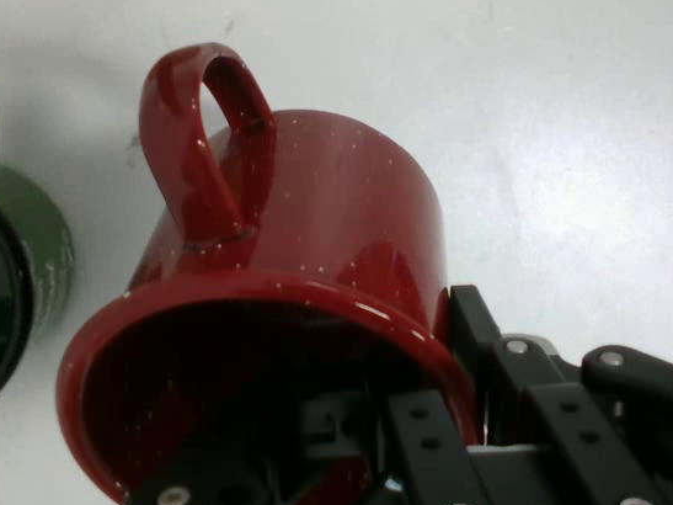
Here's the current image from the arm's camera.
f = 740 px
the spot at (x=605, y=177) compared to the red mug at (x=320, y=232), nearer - the red mug at (x=320, y=232)
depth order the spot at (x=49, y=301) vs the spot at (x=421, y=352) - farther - the spot at (x=49, y=301)
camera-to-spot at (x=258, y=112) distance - 195 millimeters
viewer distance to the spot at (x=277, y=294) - 133 millimeters
